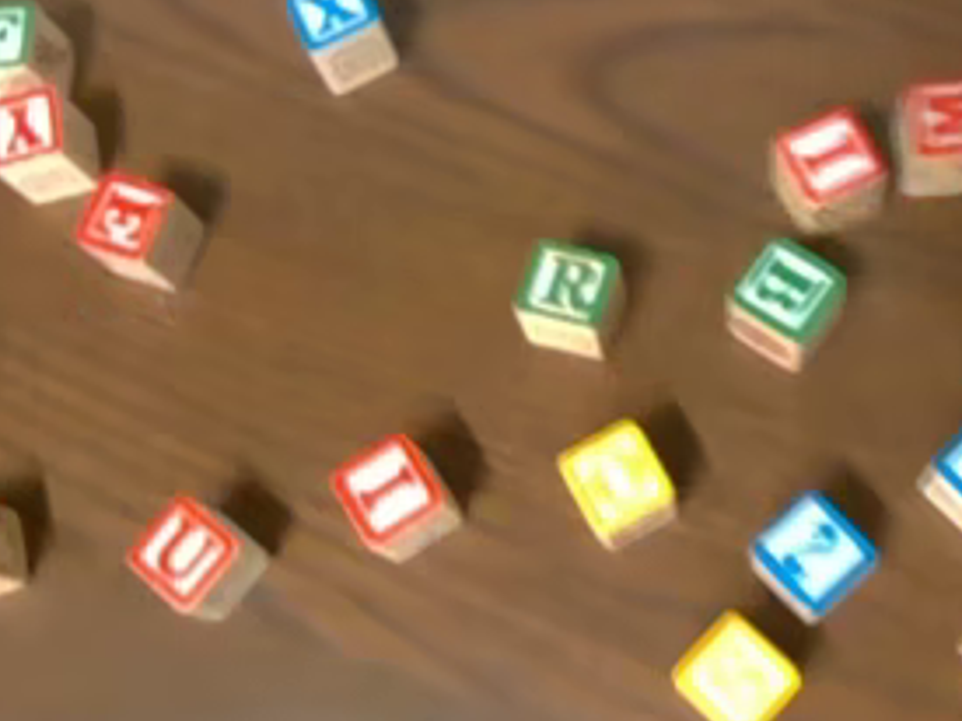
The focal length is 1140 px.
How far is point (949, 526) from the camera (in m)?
0.40
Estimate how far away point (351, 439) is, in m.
0.43
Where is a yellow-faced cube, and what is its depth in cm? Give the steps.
Position in the image: (736, 677)
Edges: (699, 640), (776, 717)
Size in the image = sqrt((776 - 699)^2 + (717 - 640)^2) = 109 px
True size: about 3.4 cm
Depth = focal length * true size / size in the image = 1140 * 3.4 / 109 = 35.6 cm
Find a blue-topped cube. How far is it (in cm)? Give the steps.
Position in the image: (813, 554)
Edges: (775, 594), (849, 519)
Size in the image = sqrt((849 - 775)^2 + (594 - 519)^2) = 105 px
True size: about 3.5 cm
Depth = focal length * true size / size in the image = 1140 * 3.5 / 105 = 38.0 cm
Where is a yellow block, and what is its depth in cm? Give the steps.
Position in the image: (610, 467)
Edges: (593, 435), (642, 528)
Size in the image = sqrt((642 - 593)^2 + (528 - 435)^2) = 105 px
True size: about 3.6 cm
Depth = focal length * true size / size in the image = 1140 * 3.6 / 105 = 39.1 cm
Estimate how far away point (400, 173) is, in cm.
44.8
